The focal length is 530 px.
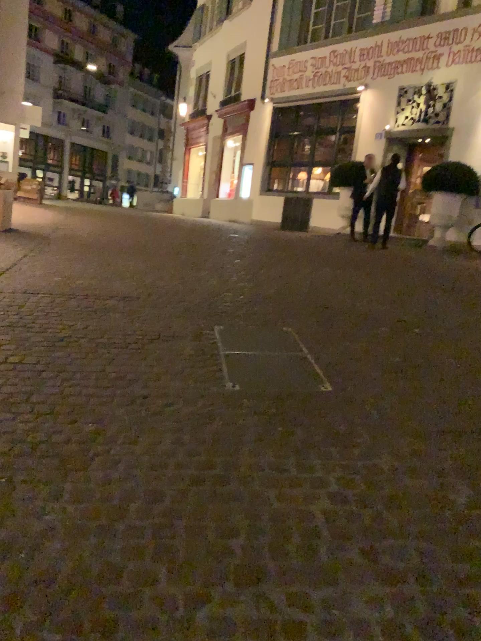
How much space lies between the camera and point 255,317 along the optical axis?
14.9ft

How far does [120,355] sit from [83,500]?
155 cm

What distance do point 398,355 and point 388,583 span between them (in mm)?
2292

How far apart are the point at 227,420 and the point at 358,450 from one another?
0.67 metres

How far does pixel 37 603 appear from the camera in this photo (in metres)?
1.57

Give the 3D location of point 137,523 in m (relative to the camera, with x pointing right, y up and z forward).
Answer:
(-0.37, -0.76, 1.94)

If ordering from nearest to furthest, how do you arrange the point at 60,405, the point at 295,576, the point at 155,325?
1. the point at 295,576
2. the point at 60,405
3. the point at 155,325

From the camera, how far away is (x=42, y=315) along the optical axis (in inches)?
167

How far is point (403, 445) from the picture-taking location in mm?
2594

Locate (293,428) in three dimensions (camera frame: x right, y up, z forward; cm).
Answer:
(27, -58, 270)

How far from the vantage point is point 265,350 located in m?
3.78

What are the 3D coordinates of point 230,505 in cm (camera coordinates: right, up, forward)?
(-4, -75, 207)

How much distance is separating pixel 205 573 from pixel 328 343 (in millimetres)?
2515

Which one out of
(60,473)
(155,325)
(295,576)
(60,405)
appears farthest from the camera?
(155,325)

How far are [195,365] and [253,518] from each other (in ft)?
4.97

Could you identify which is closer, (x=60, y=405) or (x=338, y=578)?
(x=338, y=578)

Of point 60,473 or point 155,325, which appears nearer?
point 60,473

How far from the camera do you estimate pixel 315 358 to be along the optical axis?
12.1ft

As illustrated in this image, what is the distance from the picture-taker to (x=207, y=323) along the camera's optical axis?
14.2 ft

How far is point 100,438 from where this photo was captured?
8.16 ft

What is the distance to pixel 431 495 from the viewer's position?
220 cm

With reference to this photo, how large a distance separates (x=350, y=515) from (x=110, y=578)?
91 cm

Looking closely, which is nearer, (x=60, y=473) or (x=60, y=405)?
(x=60, y=473)
